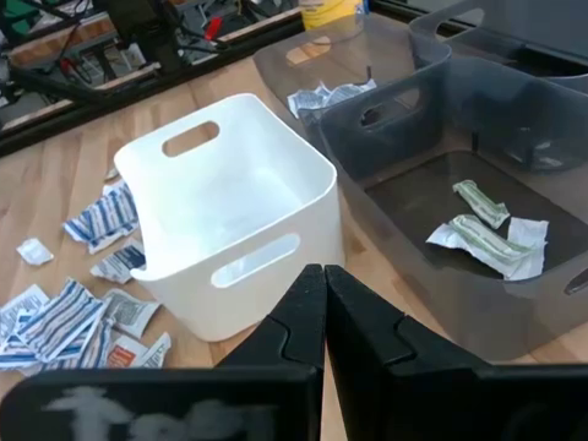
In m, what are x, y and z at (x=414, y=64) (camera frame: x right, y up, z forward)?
(0.120, 0.155, 0.393)

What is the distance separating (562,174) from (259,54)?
0.327 meters

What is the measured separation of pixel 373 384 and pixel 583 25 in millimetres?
440

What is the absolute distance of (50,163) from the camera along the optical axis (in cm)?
58.5

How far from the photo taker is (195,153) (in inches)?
15.12

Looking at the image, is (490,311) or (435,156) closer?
(490,311)

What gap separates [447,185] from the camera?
0.321 metres

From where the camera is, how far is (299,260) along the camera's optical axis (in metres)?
0.253

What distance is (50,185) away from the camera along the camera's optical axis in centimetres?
53.0

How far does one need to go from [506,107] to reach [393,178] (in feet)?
0.330

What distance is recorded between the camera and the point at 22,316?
33.3 centimetres

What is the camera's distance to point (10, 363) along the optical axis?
298 millimetres

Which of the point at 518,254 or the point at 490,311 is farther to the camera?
the point at 518,254

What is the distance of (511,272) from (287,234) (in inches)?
5.48

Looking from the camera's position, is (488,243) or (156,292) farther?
(488,243)

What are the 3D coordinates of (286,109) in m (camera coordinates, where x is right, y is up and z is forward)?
(-0.009, 0.133, 0.477)

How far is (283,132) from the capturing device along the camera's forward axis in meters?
0.317

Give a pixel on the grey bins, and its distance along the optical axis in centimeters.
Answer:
(418, 135), 33.7 centimeters
